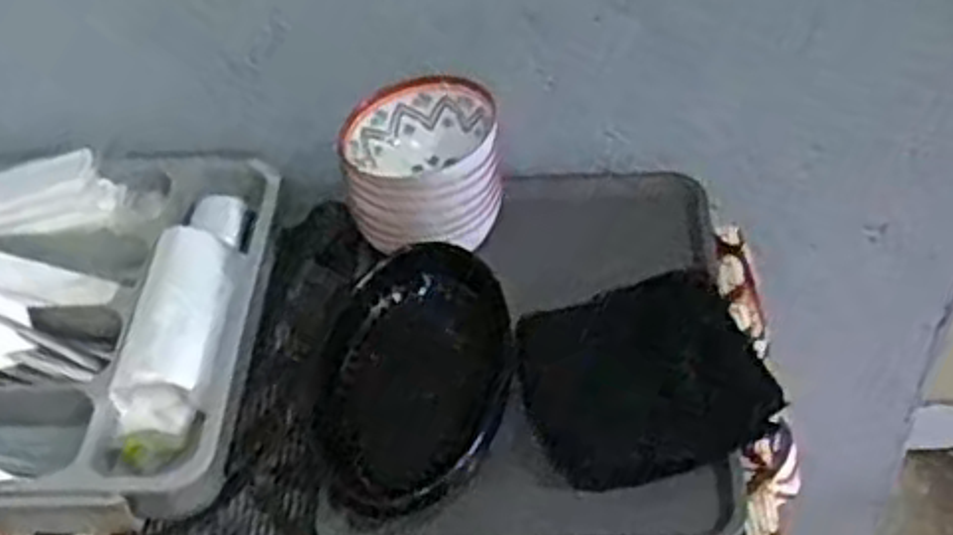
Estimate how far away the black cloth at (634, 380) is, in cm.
77.3
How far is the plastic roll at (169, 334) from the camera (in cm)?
83.3
